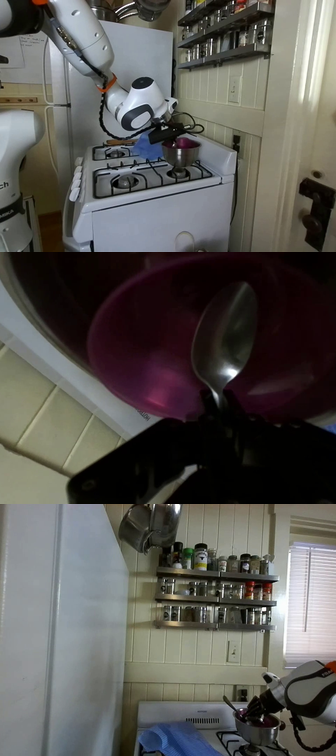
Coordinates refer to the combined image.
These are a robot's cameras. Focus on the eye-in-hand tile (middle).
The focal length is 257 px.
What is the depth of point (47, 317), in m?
0.154
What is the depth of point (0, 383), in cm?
28.8
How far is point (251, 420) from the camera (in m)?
0.125
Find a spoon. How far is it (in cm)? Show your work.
Location: (226, 332)
Edge pixels: (195, 332), (251, 351)
Size in pixels = sqrt((251 - 195)^2 + (351 - 332)^2) = 59 px
Physical size: about 3.5 cm
Depth = focal length * physical size / size in pixels = 257 * 3.5 / 59 = 15.2 cm
